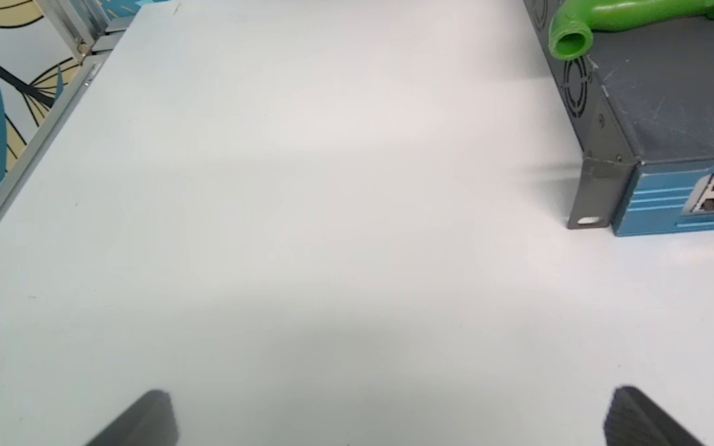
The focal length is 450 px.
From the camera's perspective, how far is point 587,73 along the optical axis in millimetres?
210

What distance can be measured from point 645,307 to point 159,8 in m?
0.425

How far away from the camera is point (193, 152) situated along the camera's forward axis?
11.35 inches

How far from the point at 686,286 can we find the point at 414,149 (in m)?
0.143

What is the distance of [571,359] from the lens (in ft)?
0.597

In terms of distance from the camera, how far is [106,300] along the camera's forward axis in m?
0.238

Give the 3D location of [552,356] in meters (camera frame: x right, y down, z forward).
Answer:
(0.079, 0.049, 0.184)

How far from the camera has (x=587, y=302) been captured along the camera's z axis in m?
0.192

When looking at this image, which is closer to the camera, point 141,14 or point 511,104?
point 511,104

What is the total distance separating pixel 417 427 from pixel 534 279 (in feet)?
0.253

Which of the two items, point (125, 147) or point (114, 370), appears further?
point (125, 147)

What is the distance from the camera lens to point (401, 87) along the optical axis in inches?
11.30

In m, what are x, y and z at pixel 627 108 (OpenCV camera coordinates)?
(0.120, -0.048, 0.186)

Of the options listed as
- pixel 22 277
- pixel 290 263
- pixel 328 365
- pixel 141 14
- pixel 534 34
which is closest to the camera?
pixel 328 365

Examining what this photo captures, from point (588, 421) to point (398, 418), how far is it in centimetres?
7.0

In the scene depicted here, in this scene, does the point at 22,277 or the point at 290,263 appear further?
the point at 22,277

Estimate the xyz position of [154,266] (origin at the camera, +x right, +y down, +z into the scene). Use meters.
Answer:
(-0.103, 0.019, 0.245)

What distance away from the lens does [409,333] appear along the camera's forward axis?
200 millimetres

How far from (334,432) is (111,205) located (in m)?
0.183

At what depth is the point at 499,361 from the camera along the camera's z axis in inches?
7.36

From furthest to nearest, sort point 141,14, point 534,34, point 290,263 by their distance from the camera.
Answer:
point 141,14 → point 534,34 → point 290,263

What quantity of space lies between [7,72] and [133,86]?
0.427ft

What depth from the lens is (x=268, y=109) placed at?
0.981 ft
